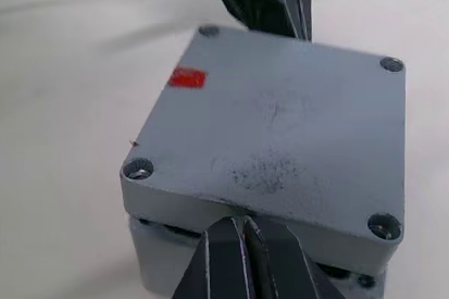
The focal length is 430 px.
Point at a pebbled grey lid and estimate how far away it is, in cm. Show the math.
Pixel: (279, 142)
Edge pixels: (151, 109), (403, 172)
Apparent span = sqrt((403 - 151)^2 + (172 - 109)^2) = 260 px
Actual span ≈ 6.7 cm
Distance from the camera = focal length * actual span / apparent span = 430 * 6.7 / 260 = 11.1 cm
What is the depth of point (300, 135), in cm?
10.9
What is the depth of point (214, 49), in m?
0.131
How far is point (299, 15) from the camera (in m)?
0.159
